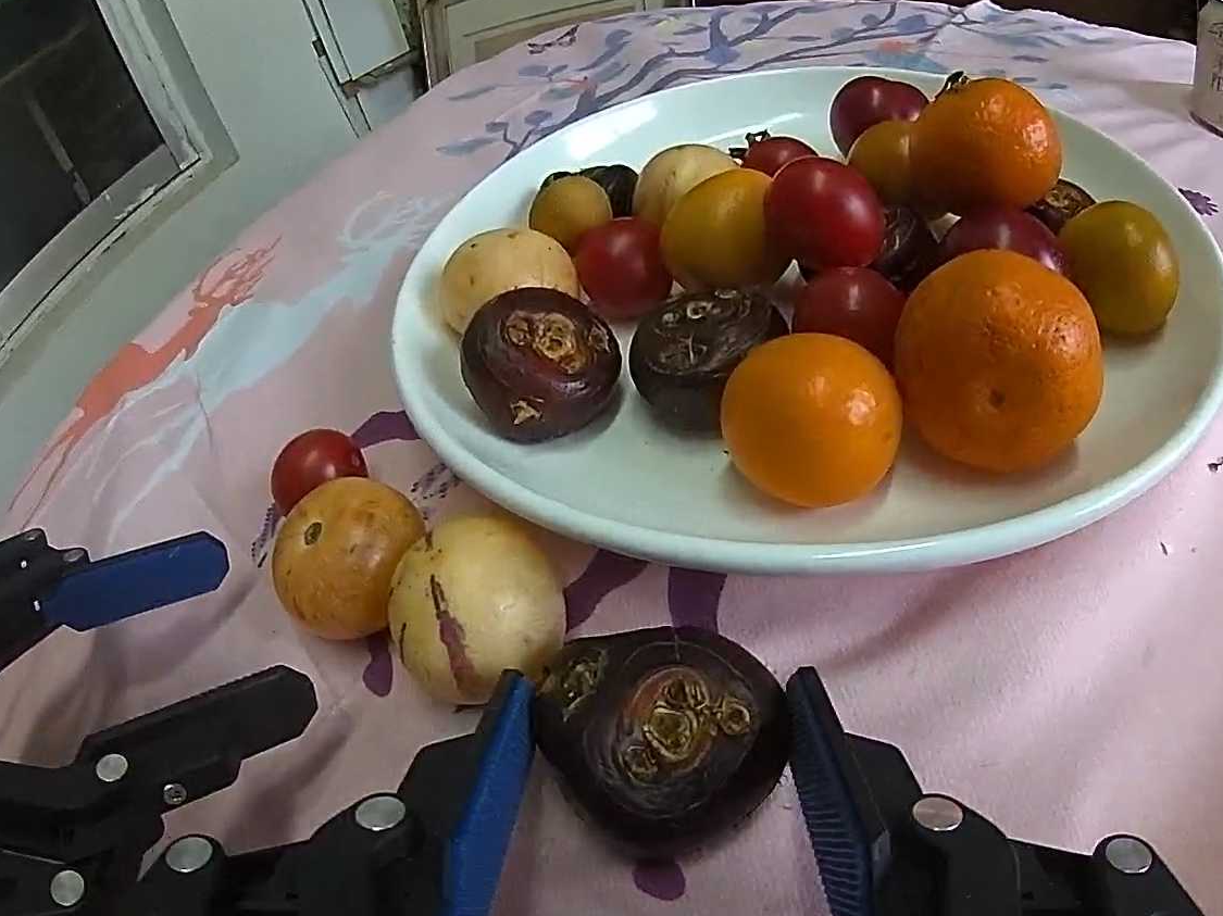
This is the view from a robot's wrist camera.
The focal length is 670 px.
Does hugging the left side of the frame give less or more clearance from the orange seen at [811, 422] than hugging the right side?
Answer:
more
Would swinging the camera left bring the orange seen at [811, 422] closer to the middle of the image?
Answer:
no
